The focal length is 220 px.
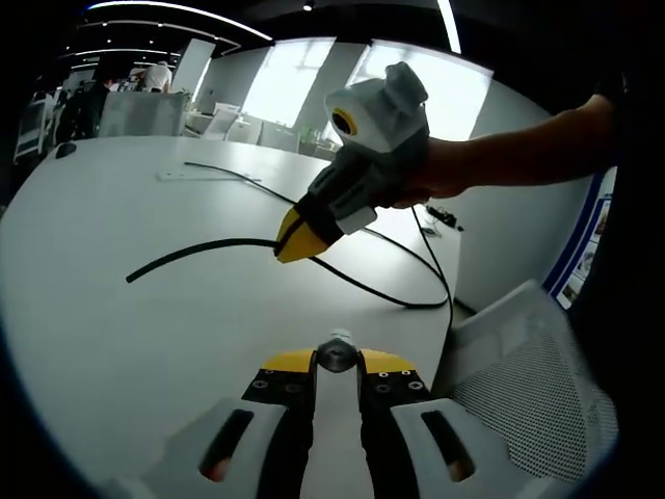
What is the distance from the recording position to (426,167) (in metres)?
0.17

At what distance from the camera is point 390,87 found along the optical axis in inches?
4.74

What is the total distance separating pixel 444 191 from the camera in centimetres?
19.6

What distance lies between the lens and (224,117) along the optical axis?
80.67 inches

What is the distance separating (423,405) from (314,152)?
8.963ft

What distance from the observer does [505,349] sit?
213mm

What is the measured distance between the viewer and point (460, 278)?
7.107ft

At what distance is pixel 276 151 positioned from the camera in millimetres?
1176

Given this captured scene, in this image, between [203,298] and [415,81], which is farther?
[203,298]

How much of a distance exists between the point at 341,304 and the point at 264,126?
5.991 ft

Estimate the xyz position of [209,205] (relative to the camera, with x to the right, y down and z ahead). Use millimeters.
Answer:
(-230, -84, 346)

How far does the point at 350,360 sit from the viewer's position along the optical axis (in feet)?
0.37

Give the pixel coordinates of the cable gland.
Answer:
(338, 351)

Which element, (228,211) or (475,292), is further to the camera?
(475,292)

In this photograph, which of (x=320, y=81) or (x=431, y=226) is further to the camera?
(x=320, y=81)

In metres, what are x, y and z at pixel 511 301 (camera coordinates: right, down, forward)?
(0.278, 0.080, 0.260)

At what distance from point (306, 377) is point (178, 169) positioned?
0.57 metres

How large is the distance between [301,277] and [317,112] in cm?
334.8
